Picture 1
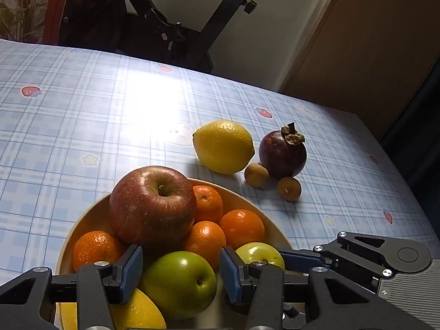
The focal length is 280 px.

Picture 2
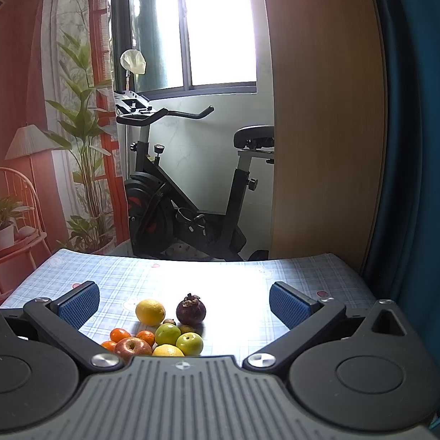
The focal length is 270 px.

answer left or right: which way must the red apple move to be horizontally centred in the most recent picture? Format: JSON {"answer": "right"}
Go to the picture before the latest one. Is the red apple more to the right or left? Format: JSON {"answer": "left"}
